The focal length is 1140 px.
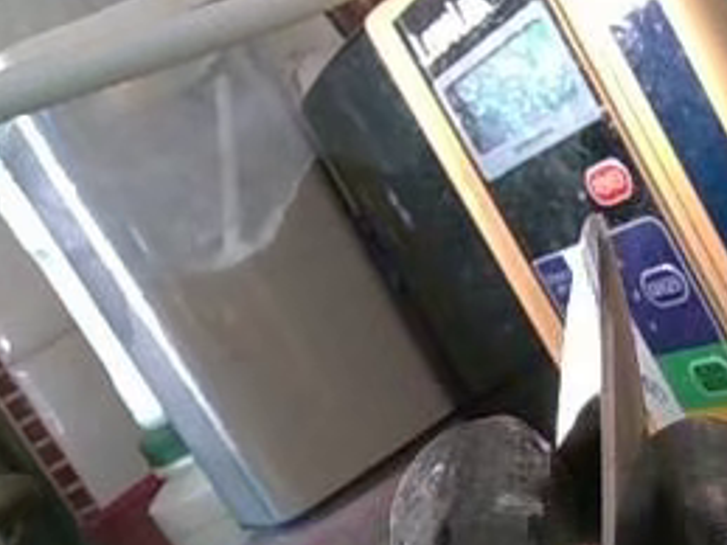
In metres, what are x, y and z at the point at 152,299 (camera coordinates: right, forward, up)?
(-0.084, 0.477, -0.012)

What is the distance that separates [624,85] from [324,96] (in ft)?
0.644

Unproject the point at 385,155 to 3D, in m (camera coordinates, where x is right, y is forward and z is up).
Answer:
(0.010, 0.457, 0.046)

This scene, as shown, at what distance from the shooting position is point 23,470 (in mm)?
915

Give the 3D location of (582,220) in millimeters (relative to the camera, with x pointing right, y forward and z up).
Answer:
(66, 335, 16)

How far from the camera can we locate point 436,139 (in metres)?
0.388

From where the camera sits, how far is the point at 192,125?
1.607 ft

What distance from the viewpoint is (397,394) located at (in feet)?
1.606

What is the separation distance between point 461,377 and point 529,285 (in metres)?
0.120

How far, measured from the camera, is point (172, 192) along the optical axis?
48.5 cm

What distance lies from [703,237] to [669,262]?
0.018 m

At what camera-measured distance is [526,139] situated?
0.342 m

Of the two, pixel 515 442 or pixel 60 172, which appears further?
pixel 60 172

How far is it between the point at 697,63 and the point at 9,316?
73.4cm

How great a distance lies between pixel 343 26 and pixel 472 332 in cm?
12.9

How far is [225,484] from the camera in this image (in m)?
0.500

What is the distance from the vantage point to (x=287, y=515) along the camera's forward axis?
0.477 meters

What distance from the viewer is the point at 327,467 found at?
1.570 feet

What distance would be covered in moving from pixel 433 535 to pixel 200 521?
543 millimetres

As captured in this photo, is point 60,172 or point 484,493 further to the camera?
point 60,172
